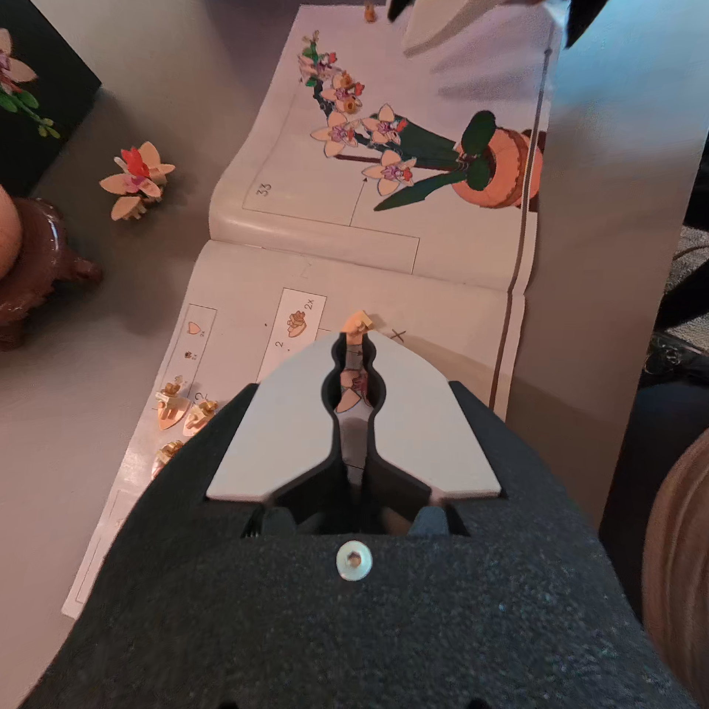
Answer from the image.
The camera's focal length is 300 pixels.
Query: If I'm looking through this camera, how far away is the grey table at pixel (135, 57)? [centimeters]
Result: about 22.3 centimeters
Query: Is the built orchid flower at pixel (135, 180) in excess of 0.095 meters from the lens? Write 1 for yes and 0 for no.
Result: 1
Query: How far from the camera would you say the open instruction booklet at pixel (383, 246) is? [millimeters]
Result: about 163 millimeters
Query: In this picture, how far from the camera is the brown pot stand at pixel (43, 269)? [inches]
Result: about 6.2 inches
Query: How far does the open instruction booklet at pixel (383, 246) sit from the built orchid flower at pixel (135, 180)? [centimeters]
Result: about 15.6 centimeters
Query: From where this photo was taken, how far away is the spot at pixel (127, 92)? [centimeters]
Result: about 21.6 centimeters
